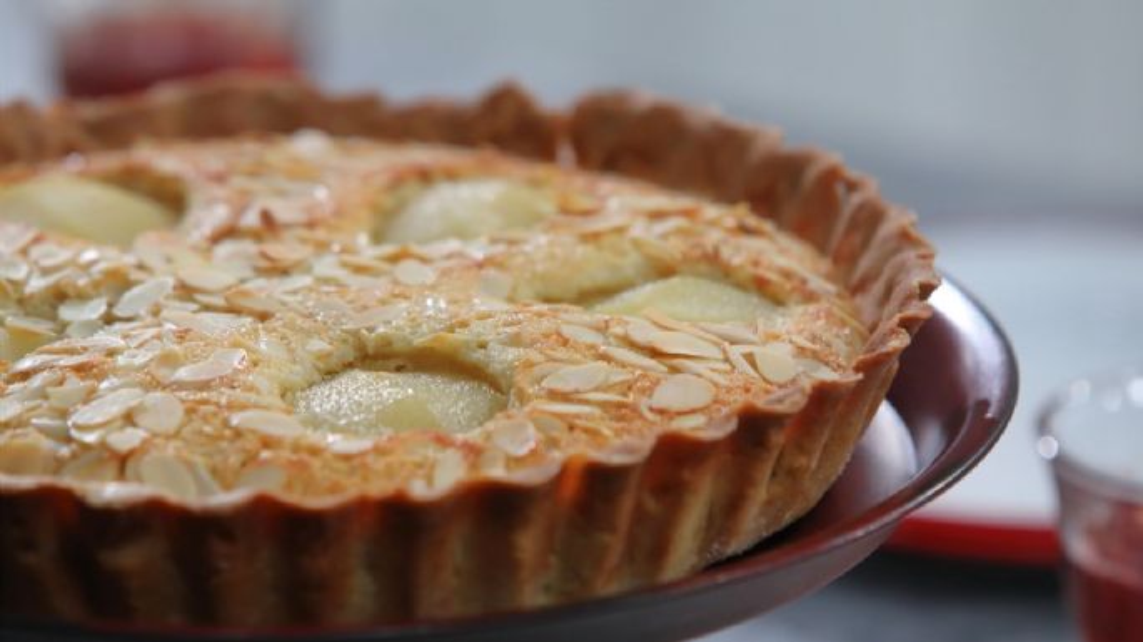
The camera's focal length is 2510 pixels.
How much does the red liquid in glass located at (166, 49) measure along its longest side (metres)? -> 0.077 m
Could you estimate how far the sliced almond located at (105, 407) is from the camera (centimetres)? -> 47.6 cm
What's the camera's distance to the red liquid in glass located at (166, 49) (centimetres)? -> 84.3 cm
